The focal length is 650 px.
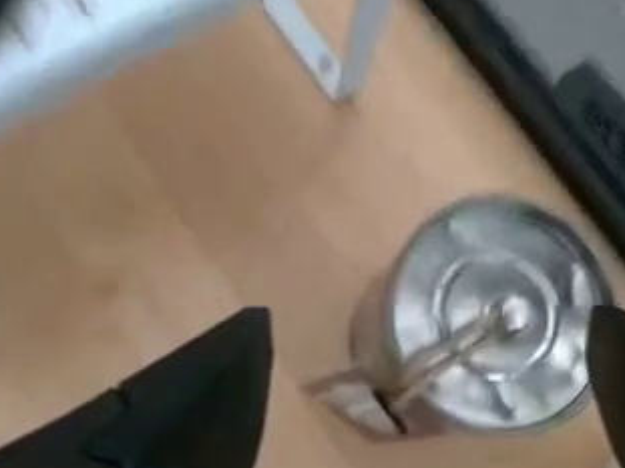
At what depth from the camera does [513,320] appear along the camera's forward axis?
0.651ft

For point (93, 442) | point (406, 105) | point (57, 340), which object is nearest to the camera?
point (93, 442)

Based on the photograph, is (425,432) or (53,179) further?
(53,179)

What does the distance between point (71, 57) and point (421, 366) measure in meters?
0.13

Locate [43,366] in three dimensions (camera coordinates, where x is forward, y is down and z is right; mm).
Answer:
(271, 53, -108)

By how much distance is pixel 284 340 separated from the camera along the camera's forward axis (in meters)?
0.28

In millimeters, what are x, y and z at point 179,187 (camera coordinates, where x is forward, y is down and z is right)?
(294, -21, -58)

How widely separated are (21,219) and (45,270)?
0.03 m

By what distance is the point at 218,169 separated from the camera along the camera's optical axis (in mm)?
297

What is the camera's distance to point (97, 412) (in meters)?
0.07

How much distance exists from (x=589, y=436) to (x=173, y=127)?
0.757 feet

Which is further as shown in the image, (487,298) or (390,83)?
(390,83)

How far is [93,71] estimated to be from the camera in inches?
6.40

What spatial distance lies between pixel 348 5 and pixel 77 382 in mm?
215

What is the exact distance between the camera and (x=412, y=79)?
12.41 inches

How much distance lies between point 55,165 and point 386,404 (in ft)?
0.60

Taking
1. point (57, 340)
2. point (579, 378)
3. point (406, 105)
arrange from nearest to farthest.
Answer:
point (579, 378), point (57, 340), point (406, 105)

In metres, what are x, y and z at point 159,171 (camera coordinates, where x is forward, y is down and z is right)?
(0.295, -0.028, -0.067)

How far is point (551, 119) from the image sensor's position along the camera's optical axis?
0.979 feet

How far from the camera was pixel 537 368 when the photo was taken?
0.19 metres

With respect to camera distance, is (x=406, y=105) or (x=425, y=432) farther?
(x=406, y=105)

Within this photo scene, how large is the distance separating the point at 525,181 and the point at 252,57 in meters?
0.14

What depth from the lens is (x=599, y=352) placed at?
99mm
